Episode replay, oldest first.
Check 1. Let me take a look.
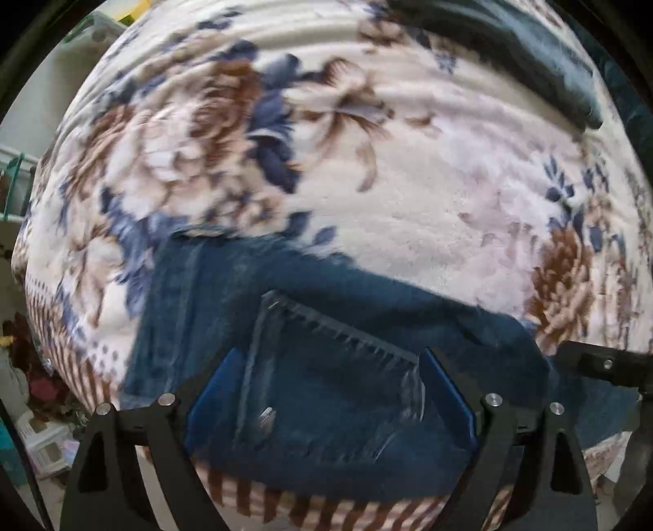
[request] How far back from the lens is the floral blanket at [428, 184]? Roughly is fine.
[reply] Its depth is about 7 inches.
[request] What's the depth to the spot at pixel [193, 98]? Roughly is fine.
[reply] I'd estimate 8 inches.
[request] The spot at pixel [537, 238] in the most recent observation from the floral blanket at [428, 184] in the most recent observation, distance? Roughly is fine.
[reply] Around 5 inches, point to point.
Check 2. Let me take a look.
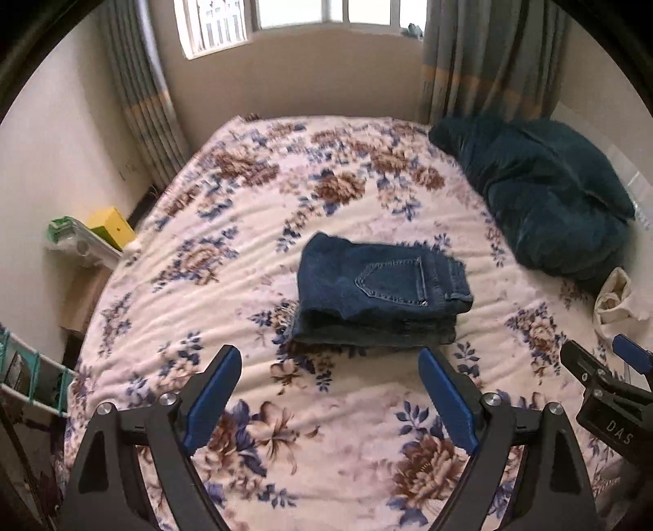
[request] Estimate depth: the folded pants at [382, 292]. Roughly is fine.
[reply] The camera is 16 inches from the folded pants at [382, 292].
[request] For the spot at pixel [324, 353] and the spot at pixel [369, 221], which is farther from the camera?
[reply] The spot at pixel [369, 221] is deeper.
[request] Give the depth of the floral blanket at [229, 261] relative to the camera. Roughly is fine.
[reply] About 23 inches from the camera.
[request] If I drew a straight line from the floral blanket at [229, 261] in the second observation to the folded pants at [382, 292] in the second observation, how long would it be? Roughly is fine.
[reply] About 15 inches, straight-line.
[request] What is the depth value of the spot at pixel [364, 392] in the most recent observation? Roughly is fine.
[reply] I'd say 16 inches.
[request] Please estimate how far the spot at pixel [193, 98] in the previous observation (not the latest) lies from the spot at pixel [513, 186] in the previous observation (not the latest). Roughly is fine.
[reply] Looks like 14 inches.
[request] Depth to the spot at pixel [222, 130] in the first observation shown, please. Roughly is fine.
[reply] 8 inches.
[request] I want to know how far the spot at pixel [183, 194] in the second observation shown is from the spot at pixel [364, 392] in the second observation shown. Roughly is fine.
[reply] 34 inches or so.
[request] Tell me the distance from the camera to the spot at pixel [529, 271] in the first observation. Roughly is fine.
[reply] The camera is 7 inches from the spot at pixel [529, 271] in the first observation.
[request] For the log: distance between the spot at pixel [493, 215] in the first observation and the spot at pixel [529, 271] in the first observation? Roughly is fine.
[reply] Somewhere around 3 inches.
